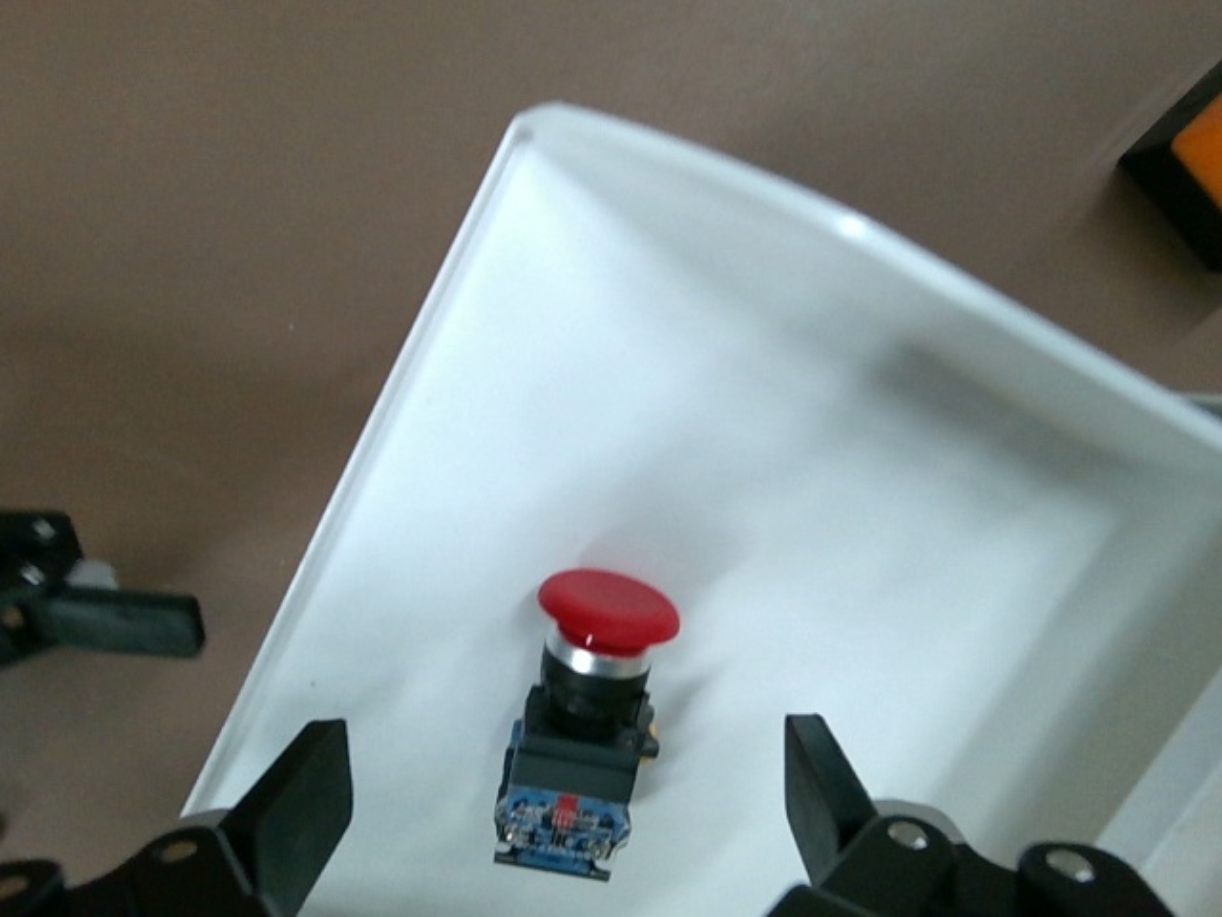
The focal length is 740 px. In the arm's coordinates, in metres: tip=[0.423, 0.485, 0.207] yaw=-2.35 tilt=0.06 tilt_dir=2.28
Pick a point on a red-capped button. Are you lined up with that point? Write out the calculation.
Red-capped button: pixel (608, 612)
Where the gripper would land: (574, 659)
Offset right in the picture: about 0.009 m
Offset up in the picture: about 0.013 m
Picture right, in the arm's axes = (cos(yaw), sin(yaw)) = (cos(-2.35), sin(-2.35)) = (-0.703, -0.711)
Picture up, in the arm's axes = (-sin(yaw), cos(yaw)) = (0.711, -0.703)
Move = offset right * picture right + offset up * picture up = 0.009 * (-0.703, -0.711) + 0.013 * (0.711, -0.703) = (0.003, -0.016) m
Target = tip + move = (0.423, 0.485) + (0.003, -0.016) = (0.426, 0.469) m
Distance to move = sqrt(0.003^2 + (-0.016)^2) = 0.016 m
Lined up (within 0.02 m)? 0.016 < 0.02, so yes
